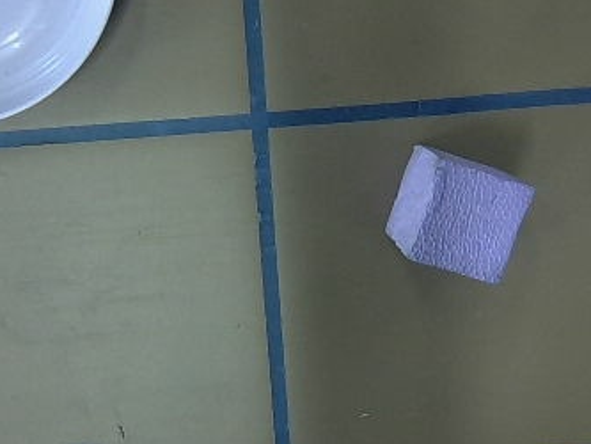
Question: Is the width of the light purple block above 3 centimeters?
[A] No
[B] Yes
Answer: B

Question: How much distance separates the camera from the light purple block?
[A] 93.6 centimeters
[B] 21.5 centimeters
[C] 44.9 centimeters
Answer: C

